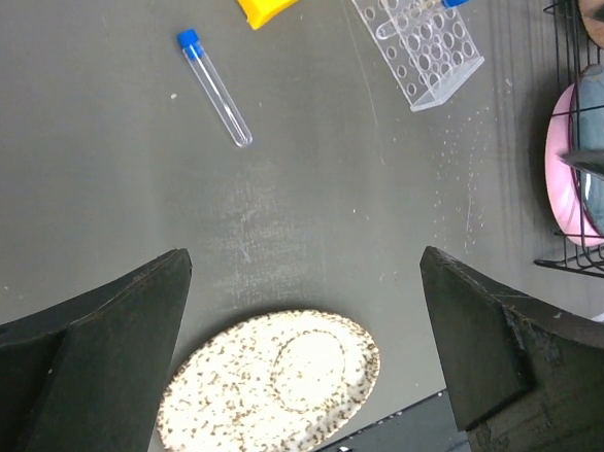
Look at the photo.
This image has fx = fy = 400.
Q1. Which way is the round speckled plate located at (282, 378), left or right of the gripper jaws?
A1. Left

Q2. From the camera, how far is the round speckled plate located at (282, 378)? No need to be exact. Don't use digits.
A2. Thirty centimetres

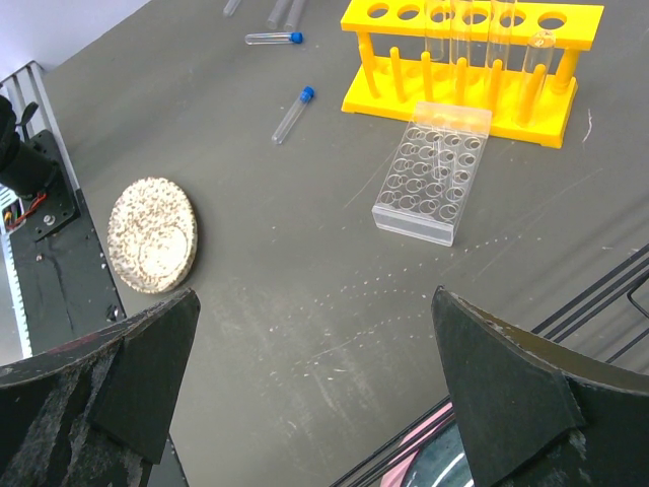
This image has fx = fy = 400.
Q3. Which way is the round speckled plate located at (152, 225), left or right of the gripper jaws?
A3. Left

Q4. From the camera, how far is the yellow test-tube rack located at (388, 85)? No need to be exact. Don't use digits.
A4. Forty-five centimetres

